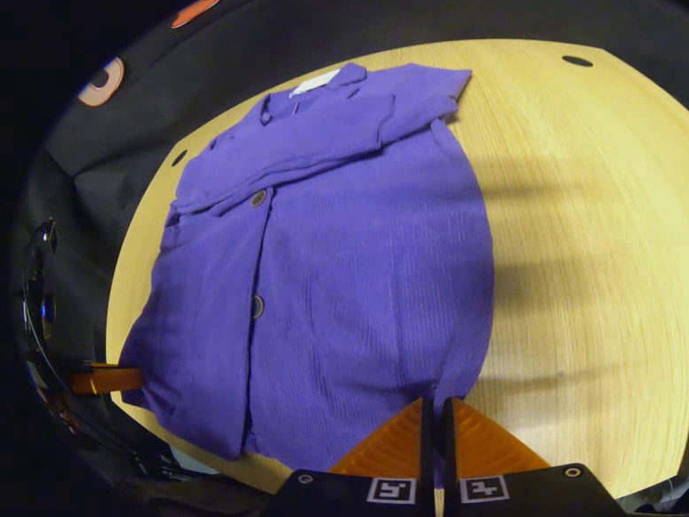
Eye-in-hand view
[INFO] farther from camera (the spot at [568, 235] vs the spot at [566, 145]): spot at [566, 145]
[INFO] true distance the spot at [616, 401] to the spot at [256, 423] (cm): 27
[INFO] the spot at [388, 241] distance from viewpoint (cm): 21
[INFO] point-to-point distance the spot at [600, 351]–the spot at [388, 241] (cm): 18
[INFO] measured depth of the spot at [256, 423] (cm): 19
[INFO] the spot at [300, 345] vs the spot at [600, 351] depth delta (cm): 9
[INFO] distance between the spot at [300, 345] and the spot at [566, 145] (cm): 30
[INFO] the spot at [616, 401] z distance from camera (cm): 9
